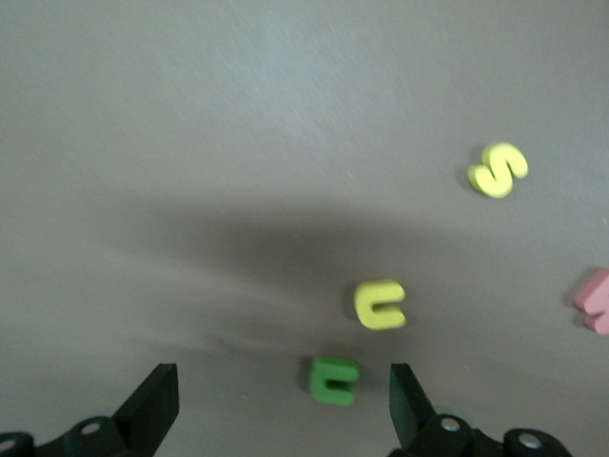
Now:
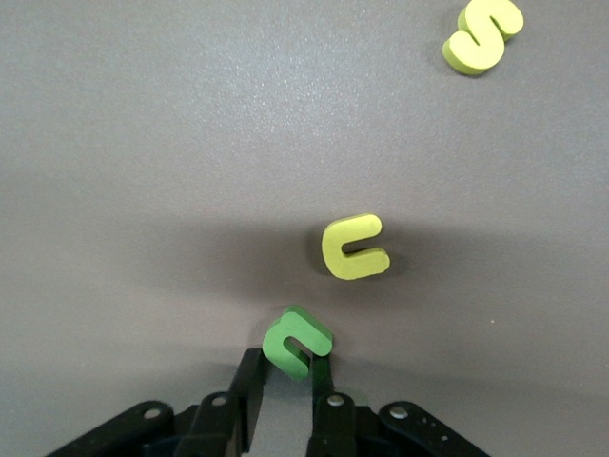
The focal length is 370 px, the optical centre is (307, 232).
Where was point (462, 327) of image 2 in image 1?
[445, 369]
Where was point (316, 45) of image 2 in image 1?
[377, 152]
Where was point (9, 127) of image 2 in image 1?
[117, 172]
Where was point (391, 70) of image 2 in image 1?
[428, 180]
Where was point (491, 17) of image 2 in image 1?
[506, 161]
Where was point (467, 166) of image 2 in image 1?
[470, 256]
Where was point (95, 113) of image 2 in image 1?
[192, 173]
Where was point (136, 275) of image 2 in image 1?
[203, 303]
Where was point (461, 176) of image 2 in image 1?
[464, 263]
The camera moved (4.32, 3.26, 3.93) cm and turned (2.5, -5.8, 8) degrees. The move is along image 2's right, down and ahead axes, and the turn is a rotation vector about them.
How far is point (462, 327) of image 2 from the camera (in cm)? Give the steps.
Same point in image 1: (445, 369)
Lens distortion: small
Without the rotation = (445, 369) rotated by (-2.5, 5.8, -8) degrees = (513, 370)
Shift in x = 513 - 462 = 51 px
Pixels from centre = 513 - 307 = 206 px
Depth = (focal length * move right - pixels from centre * move ahead) / shift = (370 * 4.32 - 206 * 3.93) / 51 = (1598.4 - 809.58) / 51 = 788.82 / 51 = 15.5 cm
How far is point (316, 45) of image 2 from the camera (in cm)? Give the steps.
Same point in image 1: (377, 152)
Lens distortion: small
Without the rotation = (377, 152) rotated by (-2.5, 5.8, -8) degrees = (405, 155)
Shift in y = 155 - 45 = 110 px
Pixels from centre = 155 - 232 = -77 px
Depth = (focal length * move down - pixels from centre * move ahead) / shift = (370 * 3.26 - (-77) * 3.93) / 110 = (1206.2 - (-302.61)) / 110 = 1508.81 / 110 = 13.7 cm
